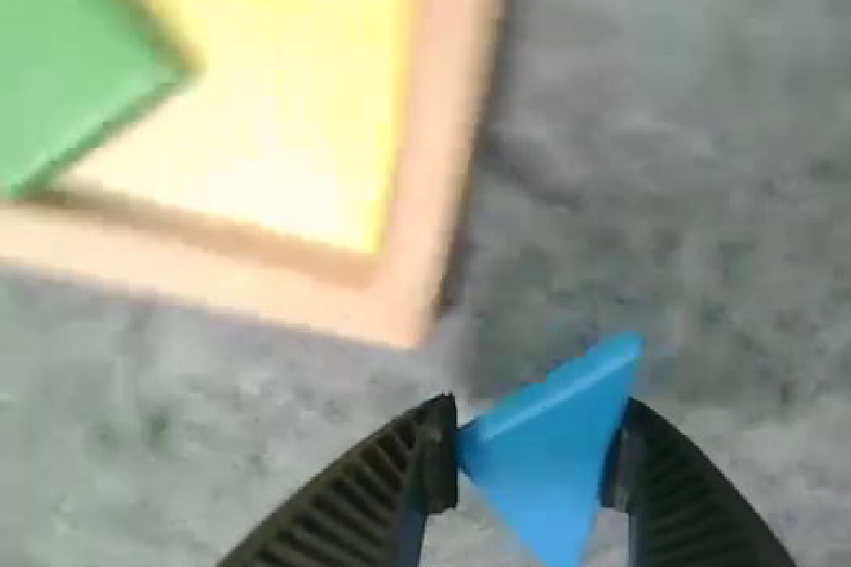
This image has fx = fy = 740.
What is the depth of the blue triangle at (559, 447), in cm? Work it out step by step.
True size ≈ 2.3 cm
Edges: (471, 422), (607, 461)
Size in pixels = √((607 - 471)² + (461 - 422)²) = 141 px
Distance = focal length × true size / size in pixels = 740 × 2.3 / 141 = 12.1 cm
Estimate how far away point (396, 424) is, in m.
0.114
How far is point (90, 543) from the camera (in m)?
0.148
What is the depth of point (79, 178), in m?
0.113
